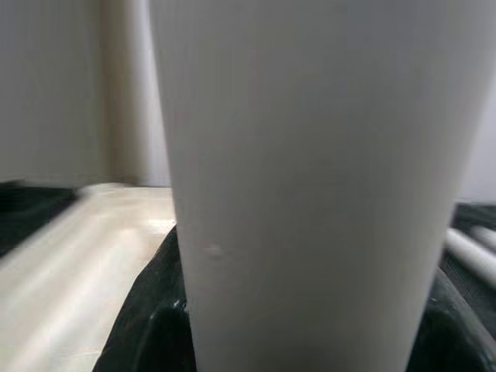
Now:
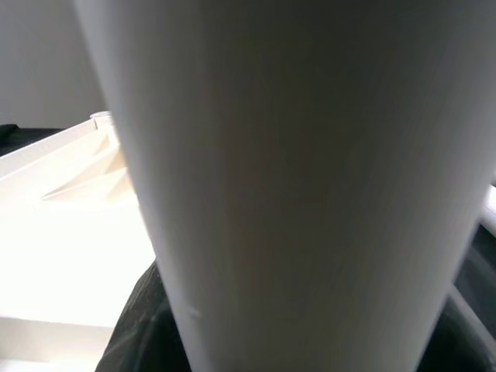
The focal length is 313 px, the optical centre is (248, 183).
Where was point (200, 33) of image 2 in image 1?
out of view
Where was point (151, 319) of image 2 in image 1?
on the gripper
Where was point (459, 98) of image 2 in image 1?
out of view
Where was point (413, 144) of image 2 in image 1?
out of view
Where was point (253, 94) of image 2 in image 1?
out of view
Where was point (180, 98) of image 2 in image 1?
out of view
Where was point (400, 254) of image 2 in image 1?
out of view
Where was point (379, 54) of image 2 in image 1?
out of view
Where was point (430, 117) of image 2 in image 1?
out of view
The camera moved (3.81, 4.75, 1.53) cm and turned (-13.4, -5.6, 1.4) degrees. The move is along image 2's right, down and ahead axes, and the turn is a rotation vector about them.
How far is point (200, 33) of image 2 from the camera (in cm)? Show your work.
Match in image 1: out of view, so can't triangulate
Estimated depth: about 4.2 cm
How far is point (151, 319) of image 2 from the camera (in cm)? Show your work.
Match in image 1: it moves with the camera, so can't triangulate
Estimated depth: about 5.9 cm
